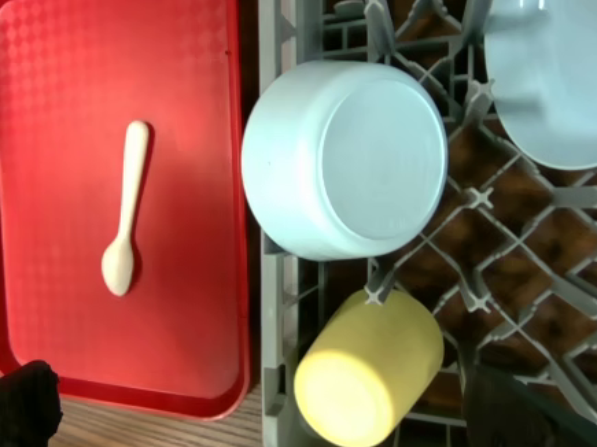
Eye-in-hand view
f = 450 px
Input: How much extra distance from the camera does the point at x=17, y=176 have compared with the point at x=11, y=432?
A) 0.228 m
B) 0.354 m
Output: B
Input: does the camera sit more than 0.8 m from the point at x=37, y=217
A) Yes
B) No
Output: B
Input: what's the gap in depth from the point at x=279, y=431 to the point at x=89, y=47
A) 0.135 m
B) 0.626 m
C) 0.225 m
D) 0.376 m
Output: A
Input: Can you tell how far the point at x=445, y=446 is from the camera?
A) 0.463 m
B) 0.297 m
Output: B
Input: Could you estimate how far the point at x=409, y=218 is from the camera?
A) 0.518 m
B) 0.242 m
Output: B
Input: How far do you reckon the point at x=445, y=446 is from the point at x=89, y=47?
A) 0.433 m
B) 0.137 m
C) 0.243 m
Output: A
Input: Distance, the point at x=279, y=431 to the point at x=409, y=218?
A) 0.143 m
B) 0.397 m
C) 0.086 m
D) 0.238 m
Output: A
